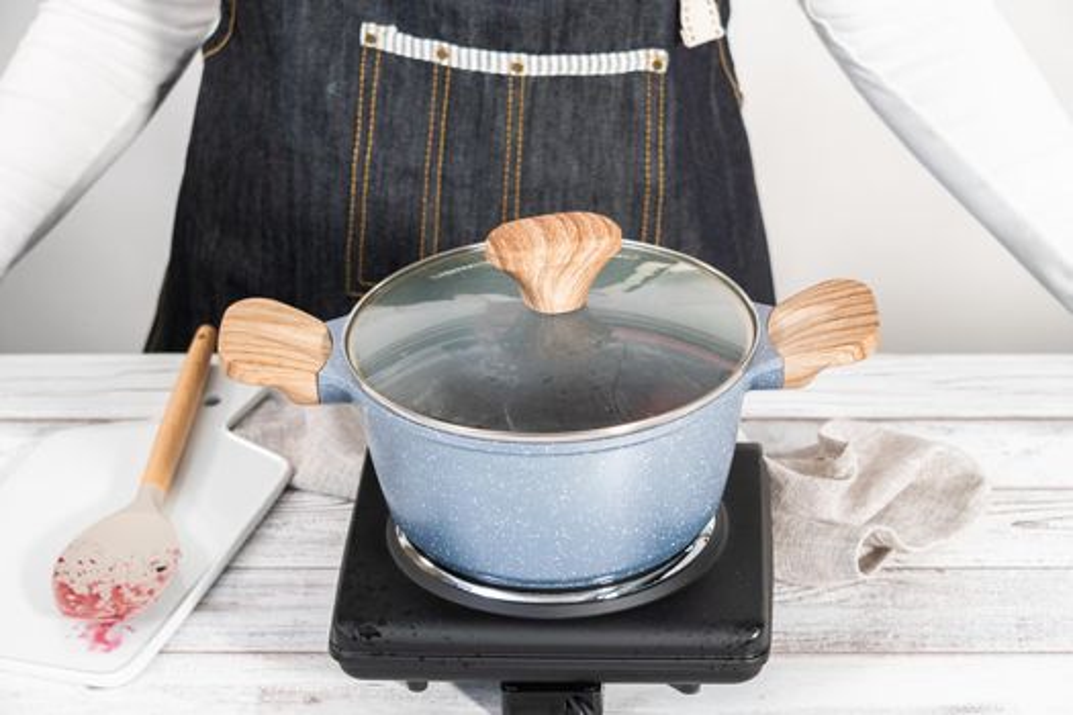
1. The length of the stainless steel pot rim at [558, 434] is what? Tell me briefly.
Best guess, 0.7 feet.
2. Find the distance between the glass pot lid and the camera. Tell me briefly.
The camera is 4.2 feet from the glass pot lid.
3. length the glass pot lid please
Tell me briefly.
around 0.8 feet
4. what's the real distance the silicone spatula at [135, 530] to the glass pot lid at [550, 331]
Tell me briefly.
1.2 feet
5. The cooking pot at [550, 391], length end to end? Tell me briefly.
1.2 feet or so.
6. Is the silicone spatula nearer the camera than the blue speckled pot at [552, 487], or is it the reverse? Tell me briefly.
The blue speckled pot, I think.
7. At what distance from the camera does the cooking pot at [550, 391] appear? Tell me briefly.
4.0 feet or so.
